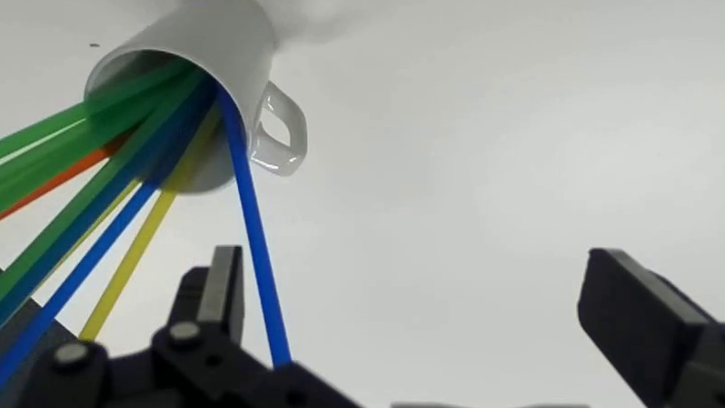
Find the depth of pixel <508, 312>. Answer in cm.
51.3
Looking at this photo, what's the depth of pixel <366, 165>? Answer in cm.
43.7
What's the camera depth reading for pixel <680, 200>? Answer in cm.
42.7
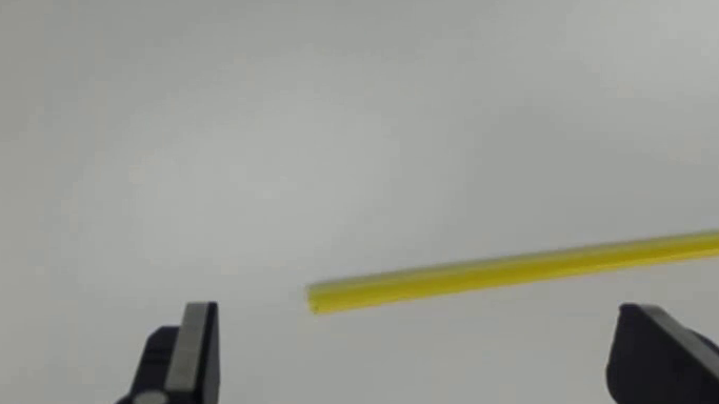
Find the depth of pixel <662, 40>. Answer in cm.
26.6
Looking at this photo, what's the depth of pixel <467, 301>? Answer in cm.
31.7
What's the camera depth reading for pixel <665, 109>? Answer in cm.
28.8
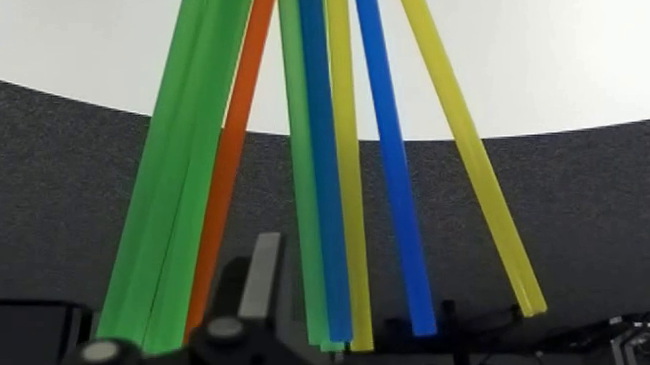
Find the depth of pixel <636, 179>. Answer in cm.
215.2
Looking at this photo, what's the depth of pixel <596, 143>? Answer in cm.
196.3
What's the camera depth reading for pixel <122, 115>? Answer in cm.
179.7
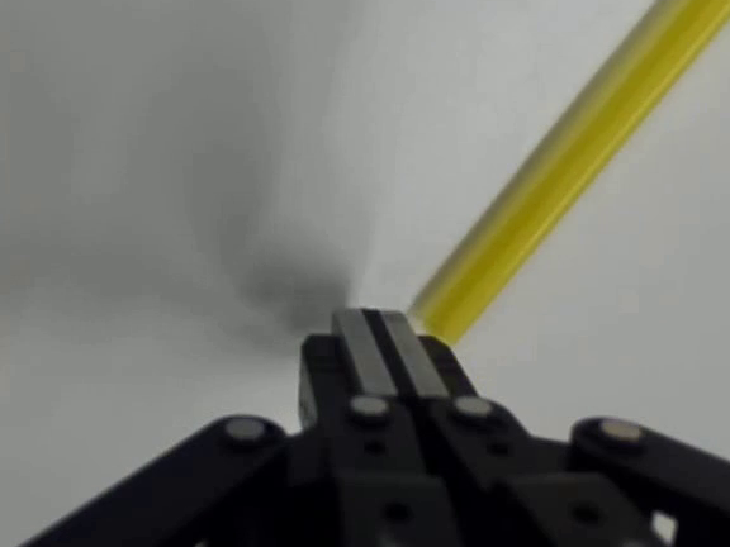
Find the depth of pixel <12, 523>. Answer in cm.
17.7
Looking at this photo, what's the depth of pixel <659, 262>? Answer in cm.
20.2
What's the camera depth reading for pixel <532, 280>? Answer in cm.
19.3
